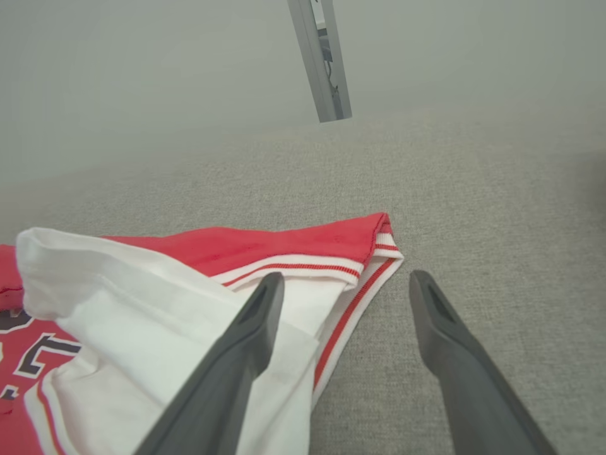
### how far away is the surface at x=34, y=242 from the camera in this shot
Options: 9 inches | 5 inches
5 inches

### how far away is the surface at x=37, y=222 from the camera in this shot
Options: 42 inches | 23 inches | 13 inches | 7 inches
13 inches

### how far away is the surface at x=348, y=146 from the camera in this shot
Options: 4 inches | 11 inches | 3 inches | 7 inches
11 inches

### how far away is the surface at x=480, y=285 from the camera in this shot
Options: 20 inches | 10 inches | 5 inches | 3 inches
5 inches

